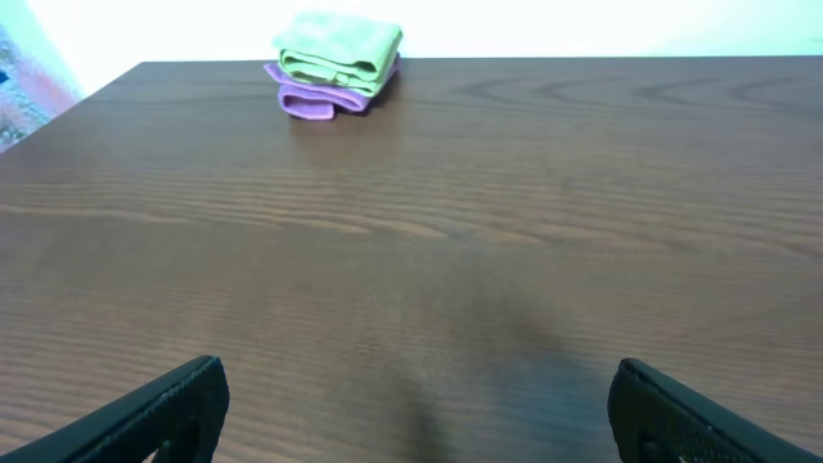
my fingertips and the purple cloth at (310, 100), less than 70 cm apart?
yep

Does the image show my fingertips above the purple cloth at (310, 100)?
nope

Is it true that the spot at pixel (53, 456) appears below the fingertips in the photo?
yep

